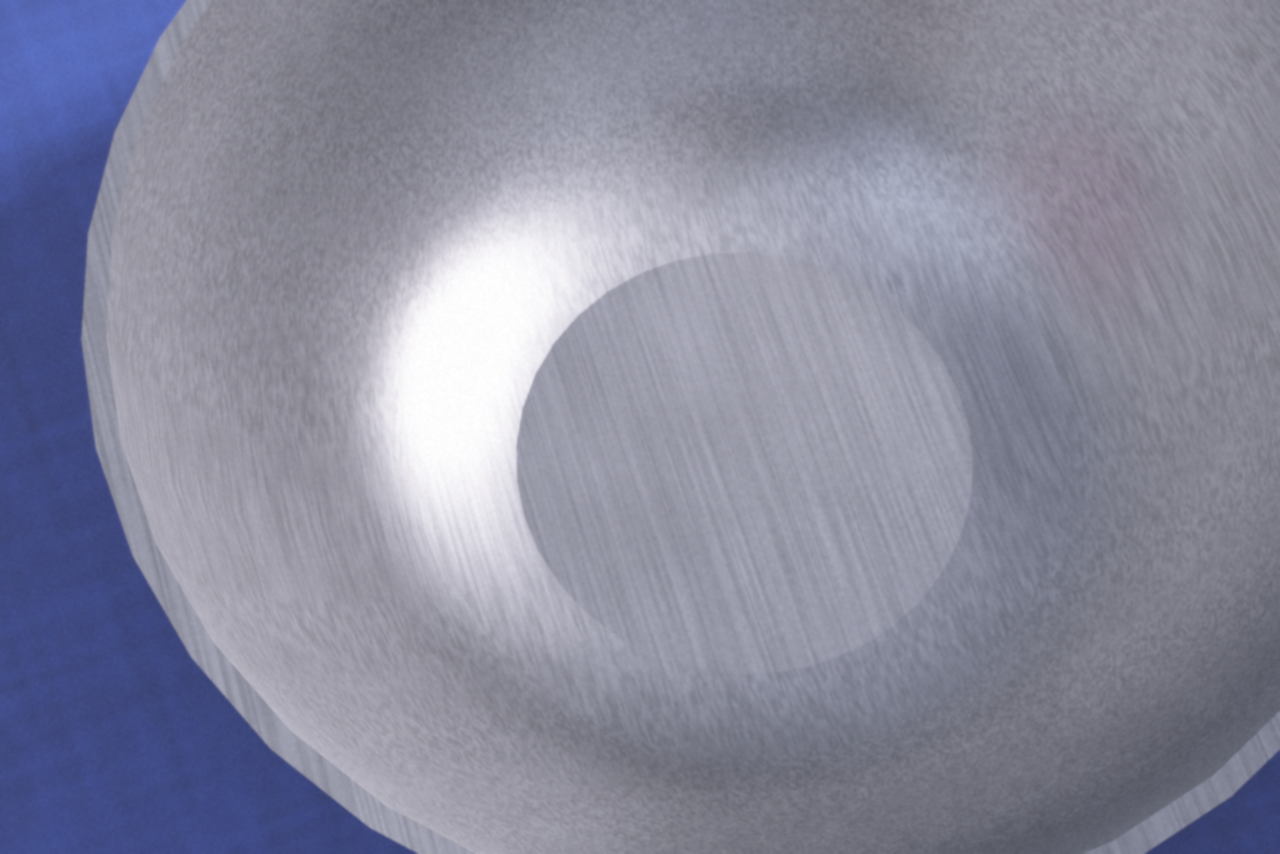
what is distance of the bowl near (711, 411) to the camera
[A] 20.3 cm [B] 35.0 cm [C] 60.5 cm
B
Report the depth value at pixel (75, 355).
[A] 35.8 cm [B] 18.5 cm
A
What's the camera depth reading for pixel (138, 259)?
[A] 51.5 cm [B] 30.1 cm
B
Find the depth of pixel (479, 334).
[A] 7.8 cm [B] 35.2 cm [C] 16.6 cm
B
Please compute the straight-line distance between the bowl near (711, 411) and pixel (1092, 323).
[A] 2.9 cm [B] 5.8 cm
B
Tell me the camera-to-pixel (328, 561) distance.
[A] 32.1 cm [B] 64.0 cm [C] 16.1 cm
A
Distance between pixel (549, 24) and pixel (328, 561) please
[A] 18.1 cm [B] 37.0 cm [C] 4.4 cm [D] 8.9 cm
D
